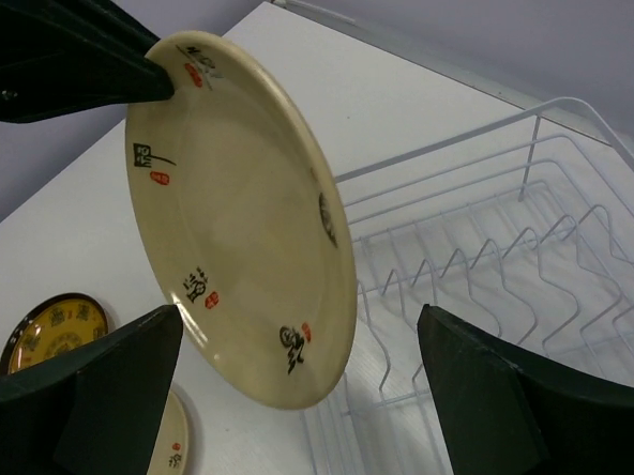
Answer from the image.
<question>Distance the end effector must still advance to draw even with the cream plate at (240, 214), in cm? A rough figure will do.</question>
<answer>5 cm</answer>
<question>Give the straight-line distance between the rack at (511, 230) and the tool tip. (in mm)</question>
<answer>371 mm</answer>
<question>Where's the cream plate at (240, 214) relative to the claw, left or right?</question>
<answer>left</answer>
